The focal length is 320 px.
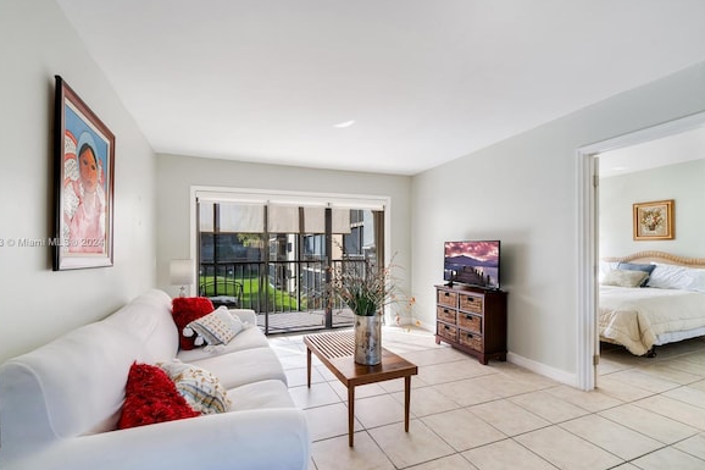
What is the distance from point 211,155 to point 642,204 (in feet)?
21.2

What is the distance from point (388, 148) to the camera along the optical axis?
384 cm

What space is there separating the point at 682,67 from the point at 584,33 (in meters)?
0.98

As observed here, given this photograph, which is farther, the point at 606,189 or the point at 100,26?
the point at 606,189

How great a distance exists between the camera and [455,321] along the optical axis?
3.86 metres

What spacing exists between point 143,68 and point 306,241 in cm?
306

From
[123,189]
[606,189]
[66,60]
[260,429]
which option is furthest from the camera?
[606,189]

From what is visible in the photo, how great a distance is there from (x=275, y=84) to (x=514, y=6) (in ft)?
4.94

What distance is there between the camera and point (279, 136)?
3335 millimetres

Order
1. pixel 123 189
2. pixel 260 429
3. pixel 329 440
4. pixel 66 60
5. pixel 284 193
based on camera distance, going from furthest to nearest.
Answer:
pixel 284 193, pixel 123 189, pixel 329 440, pixel 66 60, pixel 260 429

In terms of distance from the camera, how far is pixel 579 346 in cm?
288

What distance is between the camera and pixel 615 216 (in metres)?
5.72

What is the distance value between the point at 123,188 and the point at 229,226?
6.26 ft

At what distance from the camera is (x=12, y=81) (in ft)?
3.77

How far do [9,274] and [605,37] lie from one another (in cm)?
308

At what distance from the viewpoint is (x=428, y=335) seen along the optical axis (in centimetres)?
461

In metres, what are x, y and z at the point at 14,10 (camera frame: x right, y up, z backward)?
(-1.27, 0.84, -1.17)

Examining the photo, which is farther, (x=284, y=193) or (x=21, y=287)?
(x=284, y=193)

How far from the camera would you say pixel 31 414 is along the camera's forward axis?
86 cm

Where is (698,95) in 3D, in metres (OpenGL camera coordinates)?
(2.25, 0.90, -2.25)

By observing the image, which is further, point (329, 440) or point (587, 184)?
point (587, 184)

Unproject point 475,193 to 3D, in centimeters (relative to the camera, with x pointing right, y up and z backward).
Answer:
(150, 51, -408)

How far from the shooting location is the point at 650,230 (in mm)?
5206
